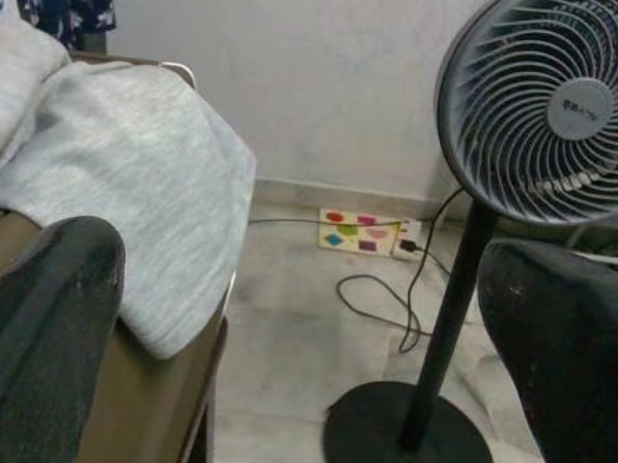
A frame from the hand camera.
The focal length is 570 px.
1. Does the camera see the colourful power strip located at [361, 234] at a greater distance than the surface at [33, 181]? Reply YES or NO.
YES.
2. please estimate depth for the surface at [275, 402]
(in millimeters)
Approximately 1041 millimeters.
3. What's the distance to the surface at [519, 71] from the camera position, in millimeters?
Approximately 575 millimeters.
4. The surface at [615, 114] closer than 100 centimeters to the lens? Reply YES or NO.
YES.
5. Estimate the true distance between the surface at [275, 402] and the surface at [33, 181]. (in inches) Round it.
Approximately 34 inches.
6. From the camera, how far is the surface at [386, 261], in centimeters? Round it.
Approximately 146 centimeters.
